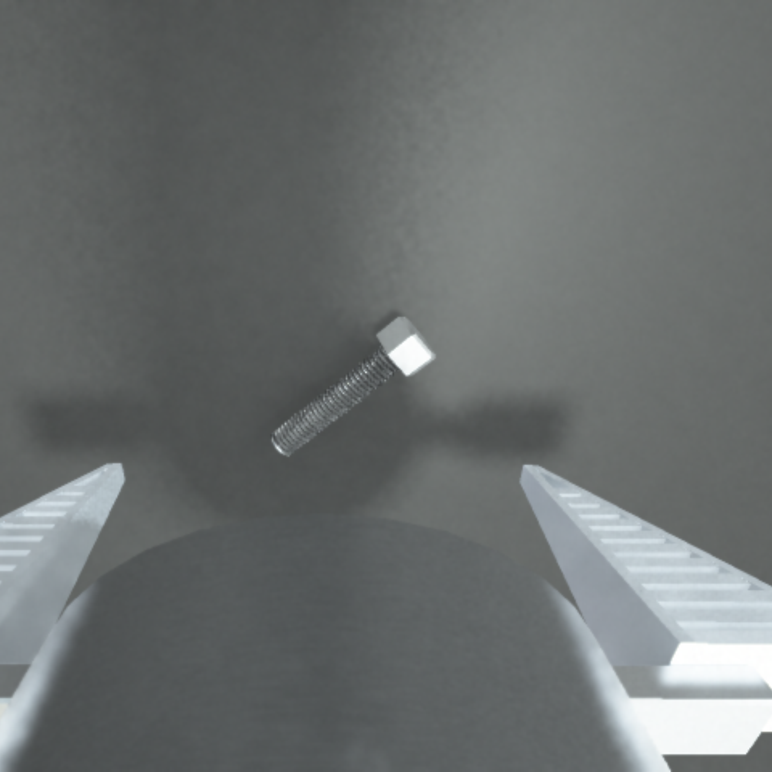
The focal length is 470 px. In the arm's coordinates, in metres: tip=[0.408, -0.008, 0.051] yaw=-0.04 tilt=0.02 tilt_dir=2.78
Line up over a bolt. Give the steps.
Bolt: at (357, 383)
Going straight down, the gripper lands at: (324, 420)
Offset right in the picture: about 0.010 m
Offset up in the picture: about 0.014 m
Picture right, in the arm's axes = (cos(yaw), sin(yaw)) = (cos(-0.04), sin(-0.04)) = (0.999, -0.040)
Picture up, in the arm's axes = (-sin(yaw), cos(yaw)) = (0.040, 0.999)
Move = offset right * picture right + offset up * picture up = 0.010 * (0.999, -0.040) + 0.014 * (0.040, 0.999) = (0.011, 0.014) m
Target = tip + move = (0.408, -0.008) + (0.011, 0.014) = (0.419, 0.006) m
Length of the move = sqrt(0.011^2 + 0.014^2) = 0.018 m
Lined up before moving (within 0.02 m)? 0.018 < 0.02, so yes
